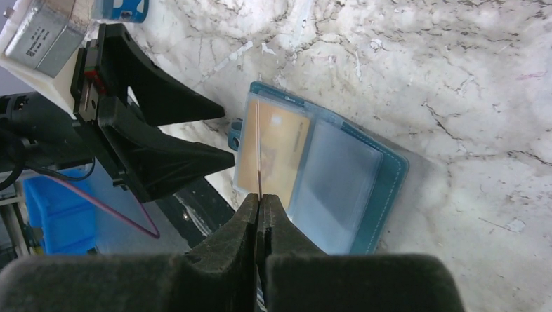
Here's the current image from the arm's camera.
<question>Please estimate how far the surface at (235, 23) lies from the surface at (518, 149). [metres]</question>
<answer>0.234</answer>
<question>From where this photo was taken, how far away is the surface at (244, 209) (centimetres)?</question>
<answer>11.6</answer>
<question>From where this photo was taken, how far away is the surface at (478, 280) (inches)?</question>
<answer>7.0</answer>
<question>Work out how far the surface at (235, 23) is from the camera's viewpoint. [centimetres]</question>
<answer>27.7</answer>
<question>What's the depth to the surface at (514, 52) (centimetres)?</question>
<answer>14.6</answer>
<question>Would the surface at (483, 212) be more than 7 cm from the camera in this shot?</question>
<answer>yes</answer>
